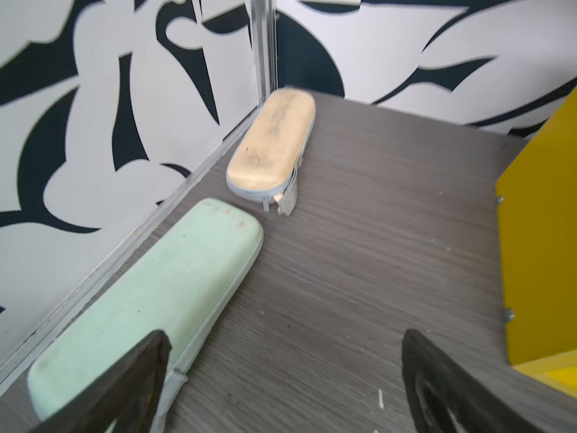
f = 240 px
depth excess of the beige case at pixel [271, 146] over the spot at pixel [38, 404]	12.9 centimetres
depth margin the spot at pixel [175, 82] over the spot at pixel [396, 331]	10.4 centimetres
the spot at pixel [239, 183]/the spot at pixel [434, 182] farther from lens	the spot at pixel [434, 182]
the green case at pixel [167, 285] depth from viewpoint	17.4 centimetres
the spot at pixel [568, 375] depth value	17.2 centimetres
3D distance between the spot at pixel [38, 404] and the green case at pixel [167, 285]	8.5 centimetres
the spot at pixel [478, 350] distance from lens	19.1 centimetres
